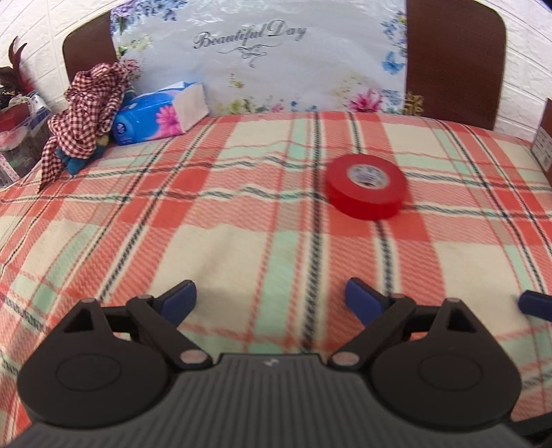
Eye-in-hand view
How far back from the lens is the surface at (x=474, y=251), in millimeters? Approx. 155 millimetres.
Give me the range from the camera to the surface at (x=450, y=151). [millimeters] Approx. 259 millimetres.
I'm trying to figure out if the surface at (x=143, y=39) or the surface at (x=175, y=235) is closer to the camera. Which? The surface at (x=175, y=235).
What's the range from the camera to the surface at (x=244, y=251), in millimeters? Approx. 178 millimetres.
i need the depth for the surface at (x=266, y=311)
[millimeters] Approx. 144 millimetres.
